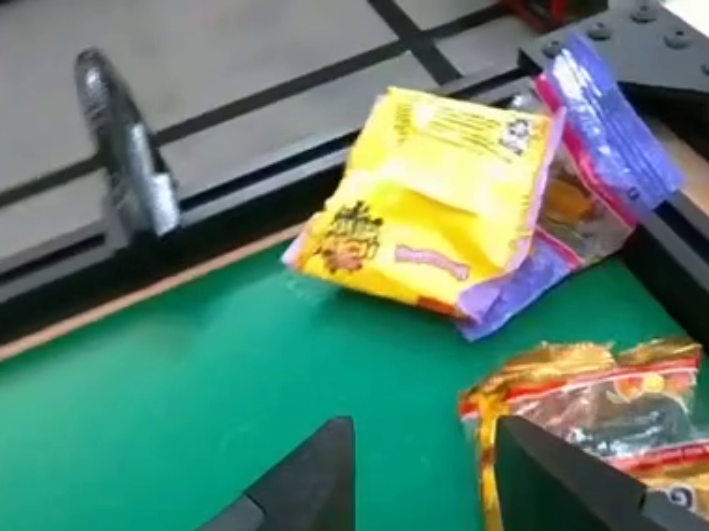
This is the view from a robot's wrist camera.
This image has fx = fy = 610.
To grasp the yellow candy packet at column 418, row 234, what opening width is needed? Roughly 2.6 in.
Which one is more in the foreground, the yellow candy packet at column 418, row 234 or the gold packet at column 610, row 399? The gold packet.
